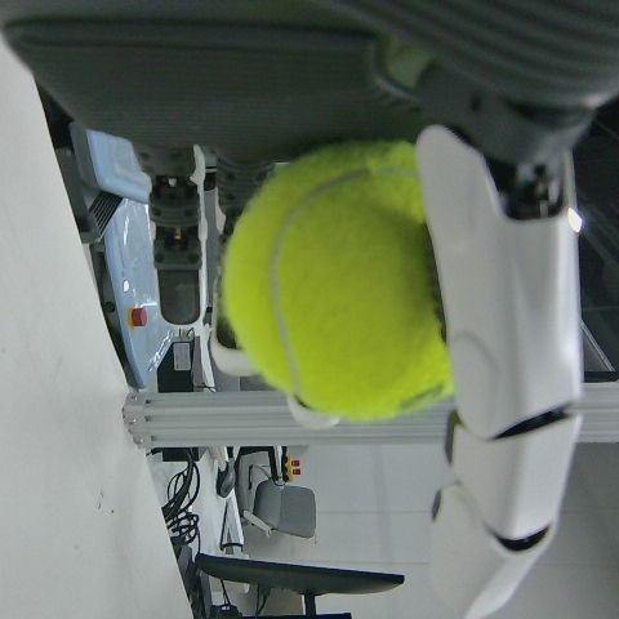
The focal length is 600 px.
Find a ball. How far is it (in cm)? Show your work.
Location: (329, 276)
Edge pixels: (308, 154), (348, 418)
Apparent span = sqrt((348 - 308)^2 + (418 - 154)^2) = 267 px
True span ≈ 4.7 cm
Distance = focal length * true span / apparent span = 600 * 4.7 / 267 = 10.6 cm
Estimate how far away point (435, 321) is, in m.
0.099
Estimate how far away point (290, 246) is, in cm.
10.1
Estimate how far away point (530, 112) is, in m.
0.066
